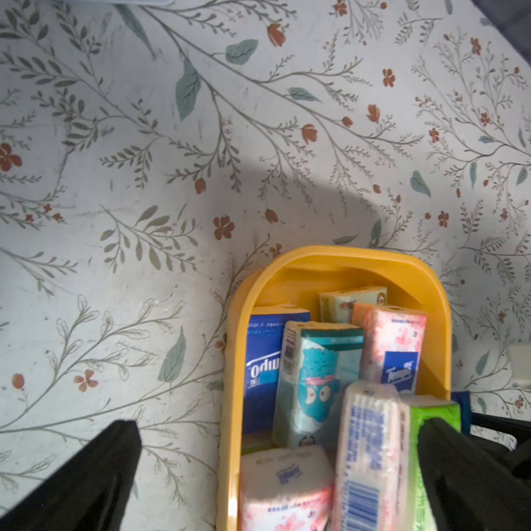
Centering the tool tip on the packets seen at x=314, y=381 calls for a sideways translation of 24 millimetres to the right.
The forward offset of the packets seen at x=314, y=381 from the gripper's fingertips along the tool axis is 65 millimetres.
